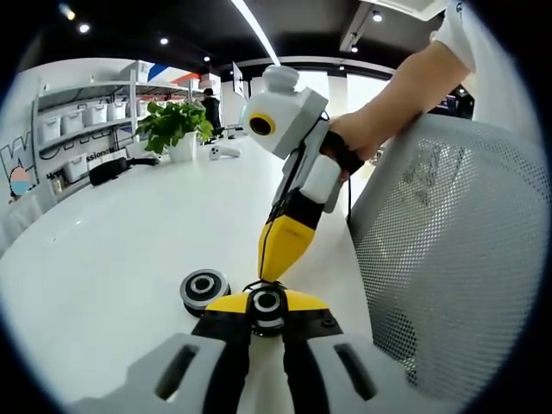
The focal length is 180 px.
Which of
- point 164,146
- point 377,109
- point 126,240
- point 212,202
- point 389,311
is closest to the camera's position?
point 389,311

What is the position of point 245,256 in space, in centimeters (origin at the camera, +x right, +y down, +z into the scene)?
(-3.0, 5.1, 19.3)

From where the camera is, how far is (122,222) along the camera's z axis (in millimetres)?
257

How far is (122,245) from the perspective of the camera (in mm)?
199

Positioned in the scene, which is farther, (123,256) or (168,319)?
(123,256)

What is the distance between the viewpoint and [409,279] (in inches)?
5.51

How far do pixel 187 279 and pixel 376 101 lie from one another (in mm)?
285

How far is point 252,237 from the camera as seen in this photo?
22.4cm

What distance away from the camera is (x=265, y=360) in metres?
0.09

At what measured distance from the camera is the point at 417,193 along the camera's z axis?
0.16 meters

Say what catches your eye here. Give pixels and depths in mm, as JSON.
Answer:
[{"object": "wheel", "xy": [266, 309], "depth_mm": 110}]

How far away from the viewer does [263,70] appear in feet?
14.55

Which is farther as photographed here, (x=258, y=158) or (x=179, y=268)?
(x=258, y=158)

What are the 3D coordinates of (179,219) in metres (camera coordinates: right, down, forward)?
(-0.150, 0.016, 0.267)

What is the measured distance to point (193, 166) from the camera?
612 mm

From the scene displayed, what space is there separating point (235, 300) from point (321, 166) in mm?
104

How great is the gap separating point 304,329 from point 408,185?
8.11 inches

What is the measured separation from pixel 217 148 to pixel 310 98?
2.047ft
